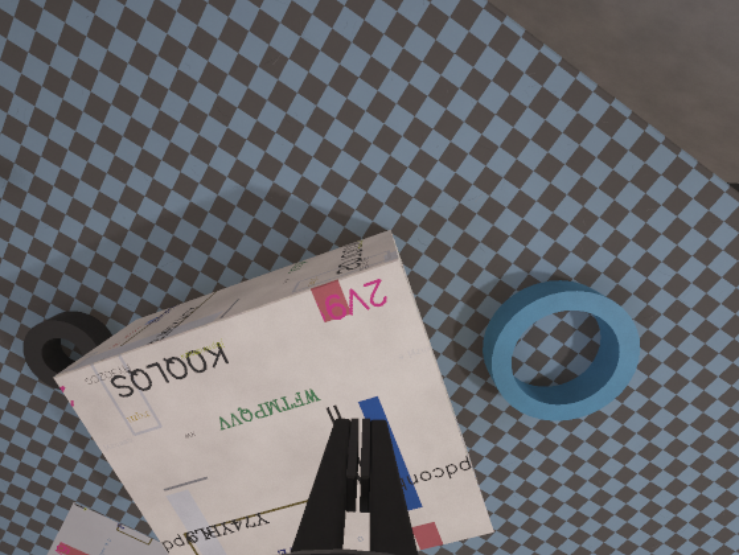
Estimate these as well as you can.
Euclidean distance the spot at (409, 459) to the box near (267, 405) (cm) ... 9.1
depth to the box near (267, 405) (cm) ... 22.8
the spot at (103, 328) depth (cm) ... 30.4
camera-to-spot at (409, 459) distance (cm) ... 23.9
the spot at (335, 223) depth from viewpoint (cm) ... 28.2
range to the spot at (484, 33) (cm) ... 24.7
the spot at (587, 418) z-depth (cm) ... 33.0
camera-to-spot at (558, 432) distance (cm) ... 33.4
